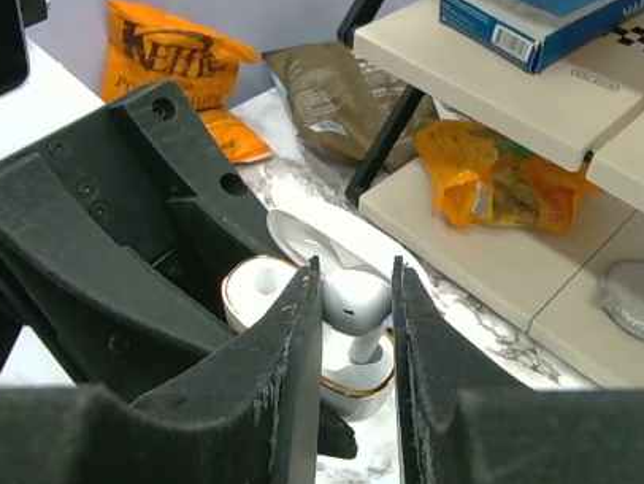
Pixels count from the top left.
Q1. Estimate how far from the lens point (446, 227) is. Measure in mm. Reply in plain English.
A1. It's about 651 millimetres away.

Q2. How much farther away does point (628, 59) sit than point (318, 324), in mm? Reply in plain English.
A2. by 347 millimetres

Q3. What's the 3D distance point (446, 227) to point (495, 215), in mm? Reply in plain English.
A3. Approximately 54 millimetres.

